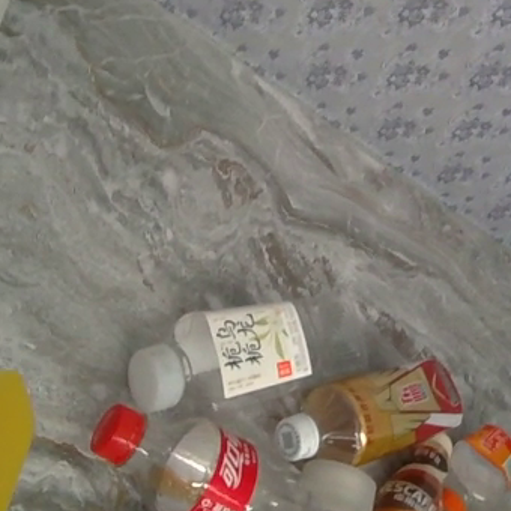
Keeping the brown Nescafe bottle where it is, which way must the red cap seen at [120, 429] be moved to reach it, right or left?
right
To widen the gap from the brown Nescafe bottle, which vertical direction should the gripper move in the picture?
up
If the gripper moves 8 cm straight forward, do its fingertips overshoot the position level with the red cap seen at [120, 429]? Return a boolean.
False
